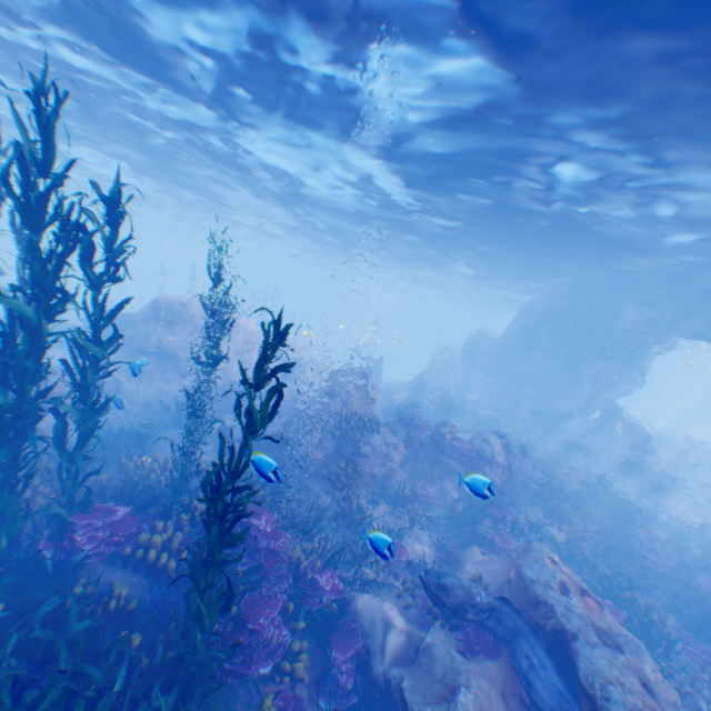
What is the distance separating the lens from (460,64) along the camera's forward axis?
8.34m

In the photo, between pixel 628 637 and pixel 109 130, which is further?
pixel 109 130

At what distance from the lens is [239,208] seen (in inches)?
1088

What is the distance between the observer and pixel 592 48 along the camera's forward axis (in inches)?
280

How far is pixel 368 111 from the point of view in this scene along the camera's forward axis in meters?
11.1

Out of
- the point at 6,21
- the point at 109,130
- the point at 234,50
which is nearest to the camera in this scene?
the point at 234,50

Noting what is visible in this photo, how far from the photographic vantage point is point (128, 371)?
1756cm

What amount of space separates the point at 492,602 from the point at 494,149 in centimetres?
1256

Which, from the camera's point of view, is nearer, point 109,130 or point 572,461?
point 109,130

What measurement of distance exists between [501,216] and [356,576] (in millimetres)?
15801

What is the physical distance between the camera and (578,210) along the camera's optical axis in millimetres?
14156

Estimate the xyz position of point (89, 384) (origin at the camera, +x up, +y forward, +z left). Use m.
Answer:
(-0.59, 7.10, 5.31)

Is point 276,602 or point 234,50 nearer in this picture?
point 276,602

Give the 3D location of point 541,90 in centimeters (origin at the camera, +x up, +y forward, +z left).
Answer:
(634, 851, -445)

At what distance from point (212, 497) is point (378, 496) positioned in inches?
325

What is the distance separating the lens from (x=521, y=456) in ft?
54.1

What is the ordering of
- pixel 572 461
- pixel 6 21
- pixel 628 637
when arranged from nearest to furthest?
pixel 628 637, pixel 6 21, pixel 572 461

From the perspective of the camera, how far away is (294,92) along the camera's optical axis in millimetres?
11016

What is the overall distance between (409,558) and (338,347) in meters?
48.4

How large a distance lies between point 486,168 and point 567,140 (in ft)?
9.78

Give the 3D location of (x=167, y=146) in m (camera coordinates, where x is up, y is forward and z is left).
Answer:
(10.73, 18.22, 9.65)

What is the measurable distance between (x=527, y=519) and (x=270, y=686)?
995cm

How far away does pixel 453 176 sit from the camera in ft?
45.4
